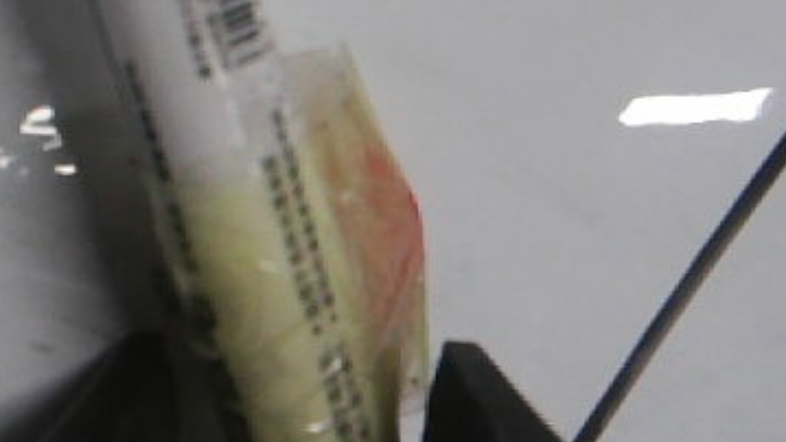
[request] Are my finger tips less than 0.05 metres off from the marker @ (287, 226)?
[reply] yes
